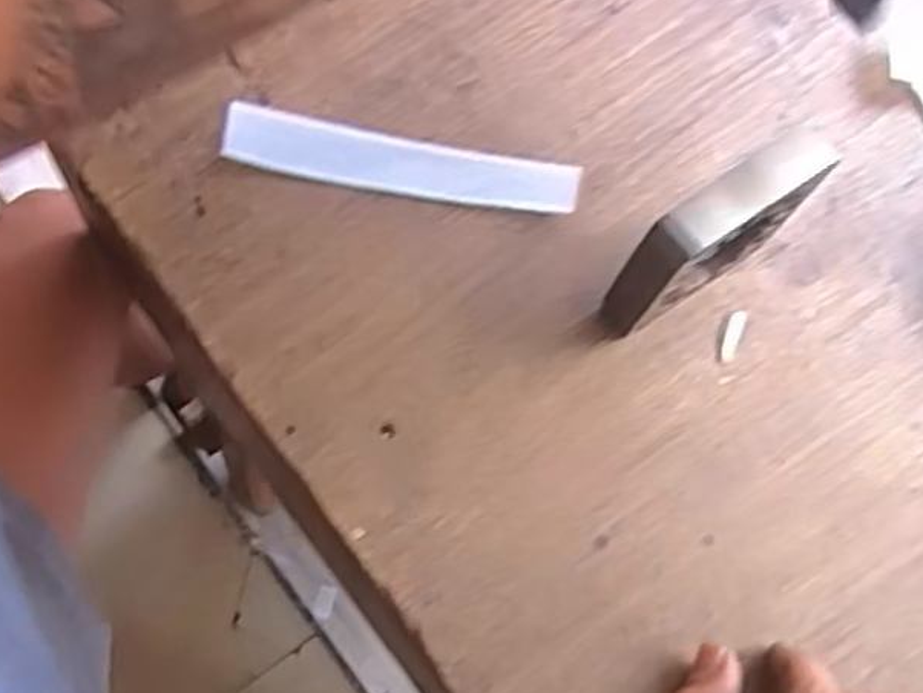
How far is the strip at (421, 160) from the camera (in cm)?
40.9
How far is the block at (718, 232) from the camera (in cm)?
36.0
